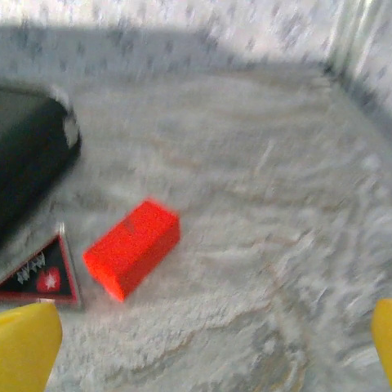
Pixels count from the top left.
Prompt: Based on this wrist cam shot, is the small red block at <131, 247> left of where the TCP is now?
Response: yes

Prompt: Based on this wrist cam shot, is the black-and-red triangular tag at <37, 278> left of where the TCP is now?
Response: yes

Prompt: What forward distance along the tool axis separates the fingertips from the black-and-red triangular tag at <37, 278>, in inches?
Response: 3.7 in

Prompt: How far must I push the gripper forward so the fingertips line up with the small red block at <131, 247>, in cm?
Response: 9.6 cm

